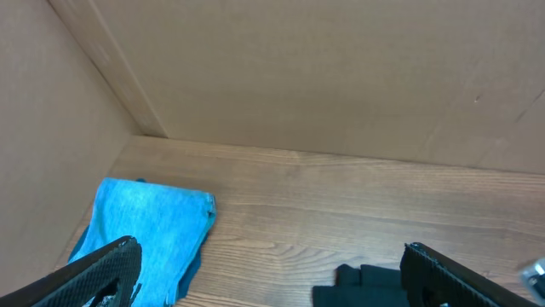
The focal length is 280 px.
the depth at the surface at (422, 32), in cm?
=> It's about 43.7 cm away.
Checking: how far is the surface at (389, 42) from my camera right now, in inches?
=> It's about 18.0 in away.
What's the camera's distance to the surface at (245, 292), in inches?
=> I'd say 21.6 in.
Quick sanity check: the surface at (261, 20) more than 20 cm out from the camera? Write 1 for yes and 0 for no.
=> 1
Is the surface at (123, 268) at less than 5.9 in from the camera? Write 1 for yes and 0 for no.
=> 1
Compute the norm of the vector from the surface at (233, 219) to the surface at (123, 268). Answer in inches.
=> roughly 22.5 in
